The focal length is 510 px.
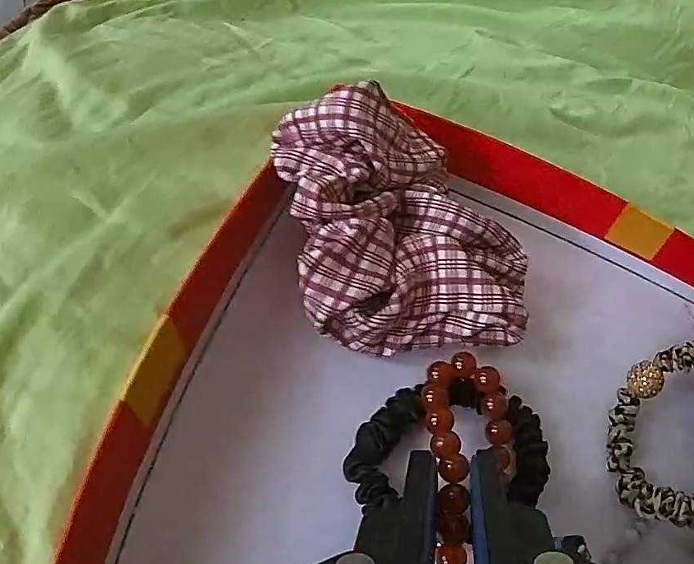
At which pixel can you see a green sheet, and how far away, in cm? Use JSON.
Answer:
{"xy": [47, 179], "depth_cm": 18.0}

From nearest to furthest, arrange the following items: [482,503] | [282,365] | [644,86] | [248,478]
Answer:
1. [482,503]
2. [248,478]
3. [282,365]
4. [644,86]

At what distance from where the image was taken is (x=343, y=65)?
0.860 feet

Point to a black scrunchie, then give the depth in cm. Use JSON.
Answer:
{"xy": [529, 434], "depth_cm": 13.7}

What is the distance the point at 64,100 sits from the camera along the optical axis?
20.8 cm

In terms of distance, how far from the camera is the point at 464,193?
20.1 cm

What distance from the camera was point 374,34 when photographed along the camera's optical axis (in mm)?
294

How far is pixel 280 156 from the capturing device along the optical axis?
154 millimetres

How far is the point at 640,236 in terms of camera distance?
18.7 cm

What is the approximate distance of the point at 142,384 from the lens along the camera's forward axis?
0.118 m

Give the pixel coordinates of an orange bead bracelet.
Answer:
(458, 434)

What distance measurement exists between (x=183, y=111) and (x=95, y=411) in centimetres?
13.8

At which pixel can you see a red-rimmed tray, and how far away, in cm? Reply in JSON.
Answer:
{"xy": [188, 319], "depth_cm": 13.7}

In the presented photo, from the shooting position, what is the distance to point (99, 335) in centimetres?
14.7

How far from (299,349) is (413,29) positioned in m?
0.245

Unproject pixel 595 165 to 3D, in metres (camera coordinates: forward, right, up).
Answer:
(0.241, 0.129, 0.066)

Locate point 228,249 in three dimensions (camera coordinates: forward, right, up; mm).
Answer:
(151, -36, 10)

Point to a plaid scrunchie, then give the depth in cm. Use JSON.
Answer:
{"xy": [393, 245], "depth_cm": 14.7}

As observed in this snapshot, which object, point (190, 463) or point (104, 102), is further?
point (104, 102)

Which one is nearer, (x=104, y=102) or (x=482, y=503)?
(x=482, y=503)

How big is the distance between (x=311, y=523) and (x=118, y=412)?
2.29 inches

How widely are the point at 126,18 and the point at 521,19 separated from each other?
268mm
